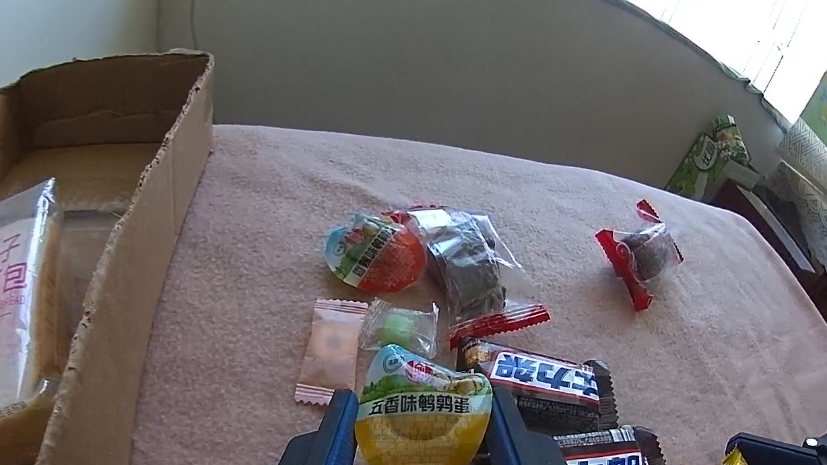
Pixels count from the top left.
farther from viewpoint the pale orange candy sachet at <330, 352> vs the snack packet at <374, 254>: The snack packet
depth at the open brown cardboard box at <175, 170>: 5.7 inches
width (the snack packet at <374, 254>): 1.8 inches
